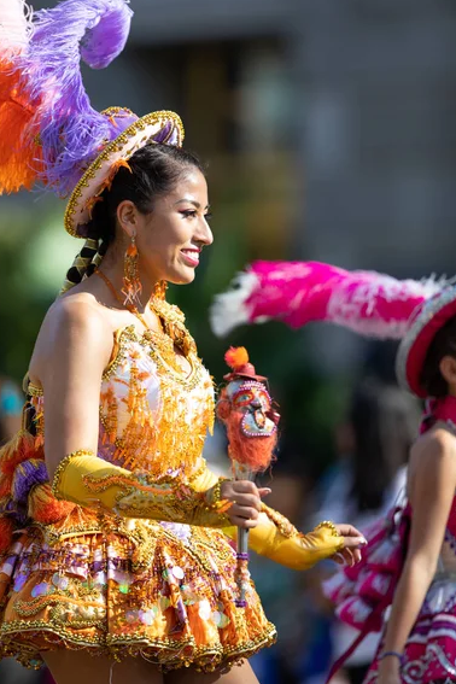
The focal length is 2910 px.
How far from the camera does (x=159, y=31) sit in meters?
58.3

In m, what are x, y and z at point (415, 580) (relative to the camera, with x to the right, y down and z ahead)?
(0.55, 0.71, 8.59)

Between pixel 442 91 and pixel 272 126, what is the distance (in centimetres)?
549

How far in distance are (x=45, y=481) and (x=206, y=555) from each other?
0.46 m

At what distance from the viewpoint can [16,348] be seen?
31012 mm

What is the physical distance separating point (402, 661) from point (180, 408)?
1.49 m

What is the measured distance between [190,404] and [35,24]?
118cm

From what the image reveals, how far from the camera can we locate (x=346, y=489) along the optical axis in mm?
13039

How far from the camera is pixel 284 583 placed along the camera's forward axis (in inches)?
563

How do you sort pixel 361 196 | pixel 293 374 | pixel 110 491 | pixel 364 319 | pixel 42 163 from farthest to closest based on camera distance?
1. pixel 361 196
2. pixel 293 374
3. pixel 364 319
4. pixel 42 163
5. pixel 110 491

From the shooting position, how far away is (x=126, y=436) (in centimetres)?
736

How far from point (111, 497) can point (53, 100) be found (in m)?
1.50

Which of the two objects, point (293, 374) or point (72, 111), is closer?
point (72, 111)

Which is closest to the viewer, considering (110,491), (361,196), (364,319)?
(110,491)

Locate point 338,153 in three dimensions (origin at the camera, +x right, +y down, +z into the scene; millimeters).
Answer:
(2000, -3410, 52758)

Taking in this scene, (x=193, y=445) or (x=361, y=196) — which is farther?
(x=361, y=196)

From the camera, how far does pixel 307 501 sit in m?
15.2

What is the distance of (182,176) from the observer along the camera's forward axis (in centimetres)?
775

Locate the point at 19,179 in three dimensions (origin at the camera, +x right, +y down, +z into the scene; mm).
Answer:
(-579, -453, 8101)

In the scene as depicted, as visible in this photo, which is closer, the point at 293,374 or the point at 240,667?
the point at 240,667

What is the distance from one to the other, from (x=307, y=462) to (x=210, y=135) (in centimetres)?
4234

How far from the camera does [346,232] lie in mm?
51319

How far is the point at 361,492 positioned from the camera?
41.2 feet
